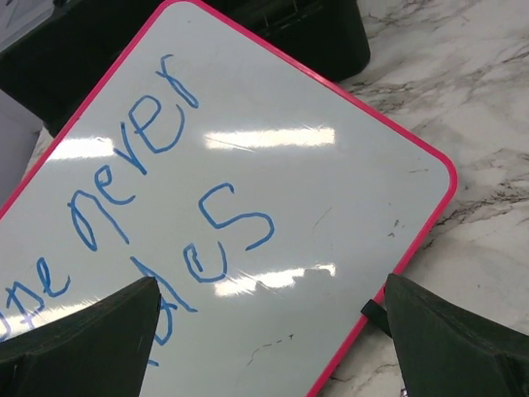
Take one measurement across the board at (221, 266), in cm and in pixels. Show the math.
Real span ≈ 29.8 cm
Opposite edges: (51, 146), (344, 352)
Span in pixels = √((344 - 51)² + (352 - 146)²) = 358 px
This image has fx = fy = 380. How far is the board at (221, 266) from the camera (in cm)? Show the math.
Distance = focal length × real span / span in pixels = 380 × 29.8 / 358 = 31.6 cm
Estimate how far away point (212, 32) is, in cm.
32.7
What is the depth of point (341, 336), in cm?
28.8
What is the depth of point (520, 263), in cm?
28.3
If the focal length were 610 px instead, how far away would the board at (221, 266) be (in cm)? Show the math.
Distance = focal length × real span / span in pixels = 610 × 29.8 / 358 = 50.8 cm
